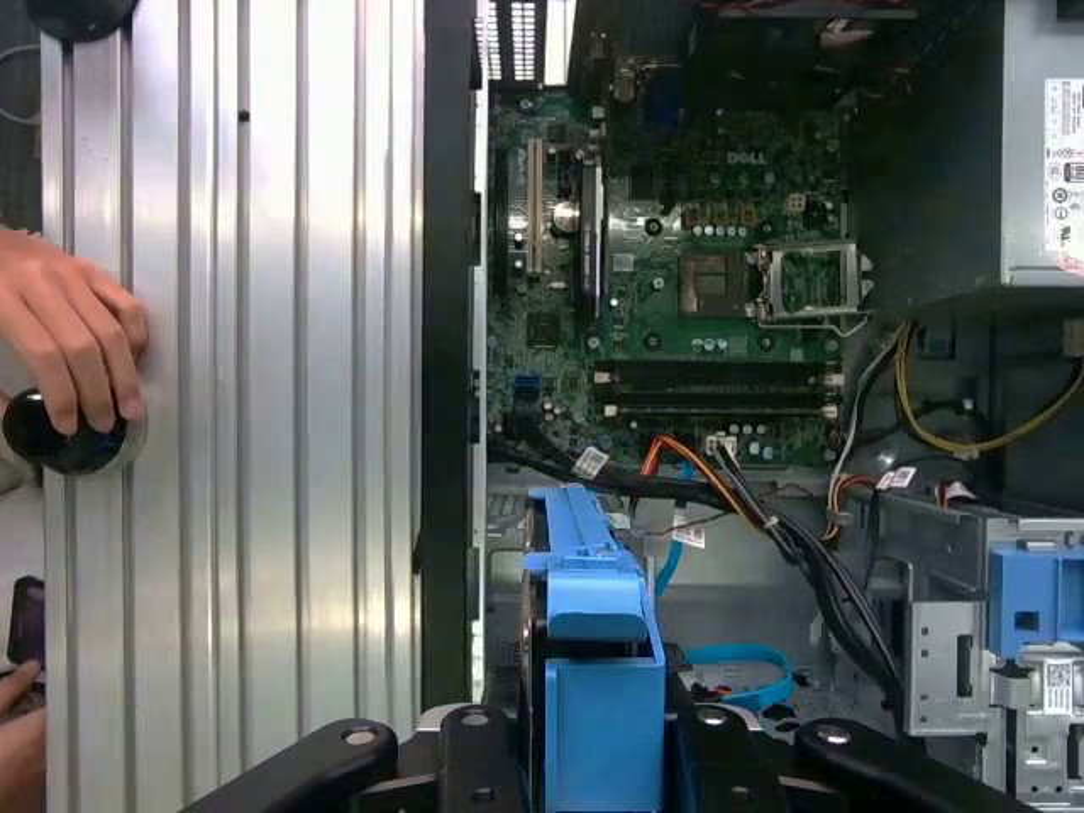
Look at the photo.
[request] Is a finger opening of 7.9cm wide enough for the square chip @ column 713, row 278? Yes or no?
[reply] yes
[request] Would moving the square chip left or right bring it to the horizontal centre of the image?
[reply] left
